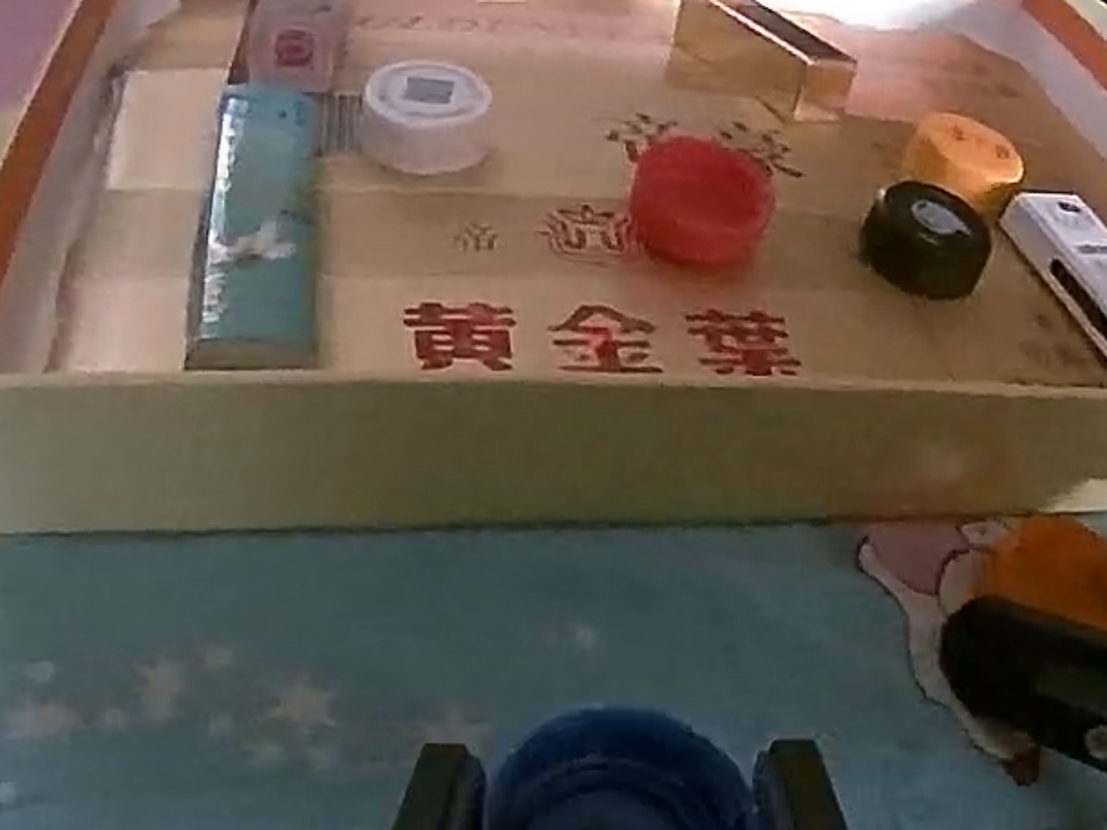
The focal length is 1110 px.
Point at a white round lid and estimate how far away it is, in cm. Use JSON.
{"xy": [425, 114], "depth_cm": 22.2}
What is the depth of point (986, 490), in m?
0.193
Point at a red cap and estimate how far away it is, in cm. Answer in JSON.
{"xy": [700, 199], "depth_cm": 22.5}
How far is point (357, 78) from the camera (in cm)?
25.4
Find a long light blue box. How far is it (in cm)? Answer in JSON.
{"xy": [263, 228], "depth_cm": 19.1}
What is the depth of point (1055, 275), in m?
0.252
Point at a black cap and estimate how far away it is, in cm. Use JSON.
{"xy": [927, 241], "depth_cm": 23.5}
